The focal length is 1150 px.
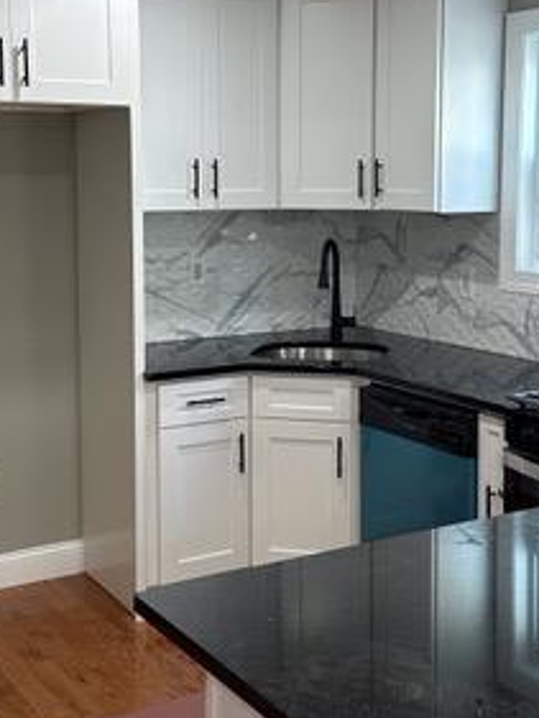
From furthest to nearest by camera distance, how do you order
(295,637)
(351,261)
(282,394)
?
1. (351,261)
2. (282,394)
3. (295,637)

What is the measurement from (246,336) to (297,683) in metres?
3.05

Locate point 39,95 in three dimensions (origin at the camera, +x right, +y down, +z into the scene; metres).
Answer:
(-0.73, -0.84, 3.66)

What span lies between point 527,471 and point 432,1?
1.71 meters

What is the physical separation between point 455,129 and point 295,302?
111 centimetres

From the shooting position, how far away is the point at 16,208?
4.23 metres

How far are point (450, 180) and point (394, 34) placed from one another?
0.58m

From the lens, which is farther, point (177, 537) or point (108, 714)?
point (177, 537)

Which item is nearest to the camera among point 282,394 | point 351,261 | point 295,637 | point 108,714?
point 295,637

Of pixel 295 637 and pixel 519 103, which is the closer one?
pixel 295 637

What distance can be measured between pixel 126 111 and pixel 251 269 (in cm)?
100

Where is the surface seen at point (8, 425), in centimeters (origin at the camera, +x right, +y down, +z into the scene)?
(-97, 24, 437)

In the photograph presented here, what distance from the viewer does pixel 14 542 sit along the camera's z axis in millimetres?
4462

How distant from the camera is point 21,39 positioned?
141 inches

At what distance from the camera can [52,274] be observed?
4.34 metres

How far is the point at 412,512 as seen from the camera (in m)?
3.76

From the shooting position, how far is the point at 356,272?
484 centimetres

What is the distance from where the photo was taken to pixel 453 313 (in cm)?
436

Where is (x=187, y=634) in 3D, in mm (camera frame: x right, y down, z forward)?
(-124, 419, 1793)

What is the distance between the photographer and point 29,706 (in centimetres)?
353

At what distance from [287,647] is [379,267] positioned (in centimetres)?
313

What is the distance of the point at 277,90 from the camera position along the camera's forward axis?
170 inches

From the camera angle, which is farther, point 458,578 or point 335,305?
point 335,305
